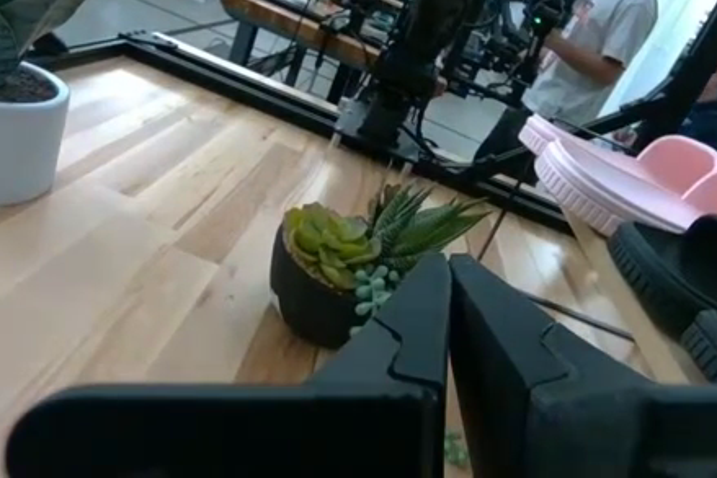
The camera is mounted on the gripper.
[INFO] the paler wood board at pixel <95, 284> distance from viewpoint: 33 cm.
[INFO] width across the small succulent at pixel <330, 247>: 6 cm.
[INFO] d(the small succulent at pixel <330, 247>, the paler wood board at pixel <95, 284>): 15 cm.
